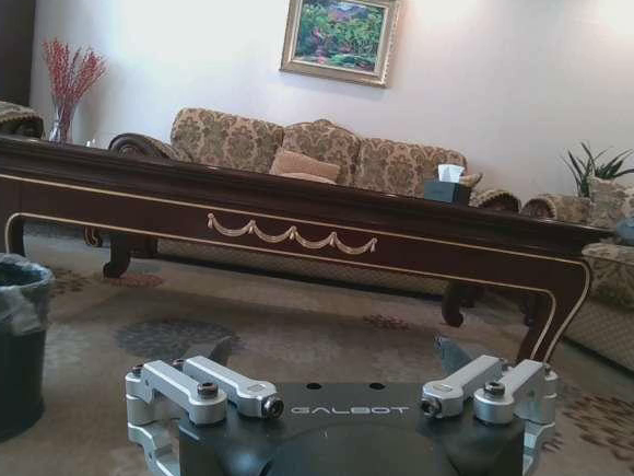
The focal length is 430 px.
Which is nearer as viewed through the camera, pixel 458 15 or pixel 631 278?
pixel 631 278

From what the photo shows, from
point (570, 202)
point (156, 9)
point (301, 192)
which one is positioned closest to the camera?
point (301, 192)

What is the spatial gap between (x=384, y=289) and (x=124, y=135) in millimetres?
1663

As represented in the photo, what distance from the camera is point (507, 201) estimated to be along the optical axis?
2337 millimetres

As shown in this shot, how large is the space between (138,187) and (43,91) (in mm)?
2746

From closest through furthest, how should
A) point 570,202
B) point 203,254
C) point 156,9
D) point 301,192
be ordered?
point 301,192
point 570,202
point 203,254
point 156,9

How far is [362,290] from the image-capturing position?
94.53 inches

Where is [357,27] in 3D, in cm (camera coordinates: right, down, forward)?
(30.1, -154.4, 316.3)

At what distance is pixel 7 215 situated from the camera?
1.125 m

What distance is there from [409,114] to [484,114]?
1.880ft

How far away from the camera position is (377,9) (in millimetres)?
3152

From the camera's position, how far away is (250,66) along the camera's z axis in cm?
318.2

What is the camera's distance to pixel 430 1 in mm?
3173

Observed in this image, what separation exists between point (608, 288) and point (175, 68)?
3.026 meters

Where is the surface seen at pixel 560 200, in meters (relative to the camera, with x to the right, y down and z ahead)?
(1.175, -0.180, 2.067)

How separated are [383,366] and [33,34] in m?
3.445

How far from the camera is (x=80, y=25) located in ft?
10.264

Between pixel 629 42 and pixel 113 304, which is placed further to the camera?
pixel 629 42

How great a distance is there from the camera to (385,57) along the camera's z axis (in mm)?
3185

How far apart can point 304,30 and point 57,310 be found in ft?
8.642

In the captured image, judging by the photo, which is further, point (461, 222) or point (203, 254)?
point (203, 254)

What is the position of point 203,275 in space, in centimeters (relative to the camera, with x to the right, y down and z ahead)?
(-57.6, 18.9, 217.3)

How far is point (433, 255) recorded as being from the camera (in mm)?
1167
